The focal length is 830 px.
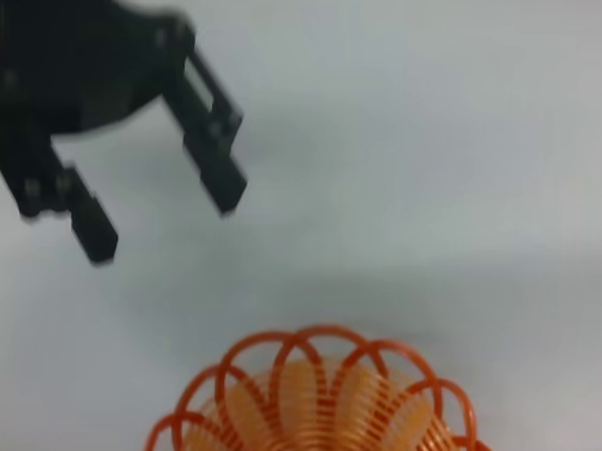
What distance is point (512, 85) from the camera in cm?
50.6

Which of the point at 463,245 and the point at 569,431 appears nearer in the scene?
the point at 569,431

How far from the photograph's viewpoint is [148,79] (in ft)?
1.010

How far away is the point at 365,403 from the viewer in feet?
1.036

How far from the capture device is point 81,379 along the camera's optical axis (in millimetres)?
368

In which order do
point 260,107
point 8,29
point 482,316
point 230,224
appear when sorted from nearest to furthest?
point 8,29 < point 482,316 < point 230,224 < point 260,107

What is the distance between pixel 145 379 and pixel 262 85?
22.8 cm

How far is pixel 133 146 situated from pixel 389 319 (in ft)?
0.648

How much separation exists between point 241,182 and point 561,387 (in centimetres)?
15.8

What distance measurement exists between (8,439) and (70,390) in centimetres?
3.3

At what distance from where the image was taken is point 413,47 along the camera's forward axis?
54.3 cm

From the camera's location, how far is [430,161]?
0.461 meters

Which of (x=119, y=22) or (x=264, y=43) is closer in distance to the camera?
(x=119, y=22)

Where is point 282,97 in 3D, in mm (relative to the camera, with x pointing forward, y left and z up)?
(515, 12, 79)

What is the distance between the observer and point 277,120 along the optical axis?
49.8 centimetres

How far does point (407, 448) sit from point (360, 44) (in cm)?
31.9

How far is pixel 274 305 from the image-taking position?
0.393 m

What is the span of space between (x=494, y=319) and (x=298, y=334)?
10.5 cm

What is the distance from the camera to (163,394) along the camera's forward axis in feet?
1.179

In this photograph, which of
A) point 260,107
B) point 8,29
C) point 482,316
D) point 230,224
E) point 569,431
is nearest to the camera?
point 8,29

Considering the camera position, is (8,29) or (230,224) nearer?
(8,29)

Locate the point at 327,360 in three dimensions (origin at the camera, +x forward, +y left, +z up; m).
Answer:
(0.323, -0.010, -0.053)

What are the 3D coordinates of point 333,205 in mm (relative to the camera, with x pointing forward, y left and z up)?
(440, -17, 11)
